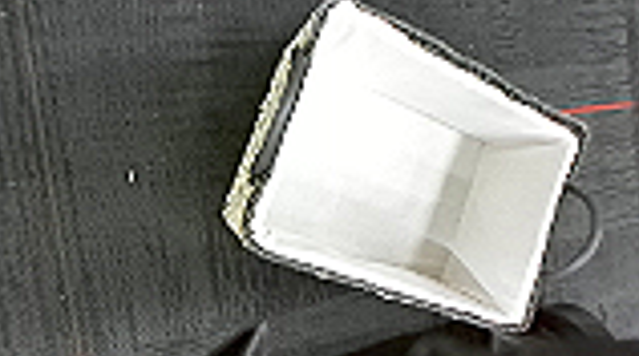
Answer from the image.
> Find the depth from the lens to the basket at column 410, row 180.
59.4 centimeters
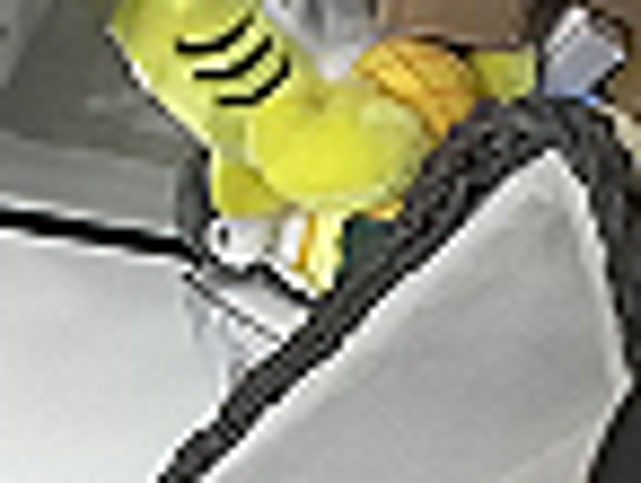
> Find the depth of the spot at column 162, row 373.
125.8 centimeters
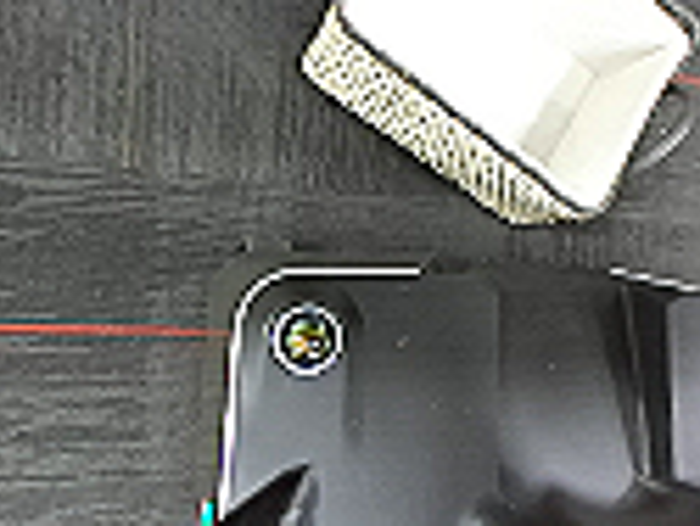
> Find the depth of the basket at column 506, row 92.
72.4 centimeters
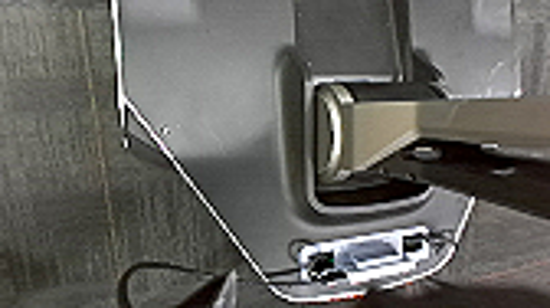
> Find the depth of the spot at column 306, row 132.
37.0 centimeters
